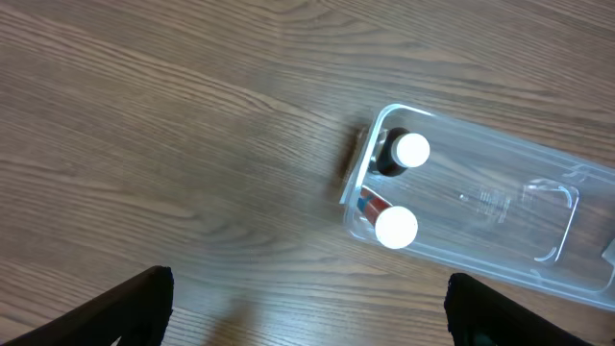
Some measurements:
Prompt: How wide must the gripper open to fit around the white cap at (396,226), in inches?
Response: 1.3 inches

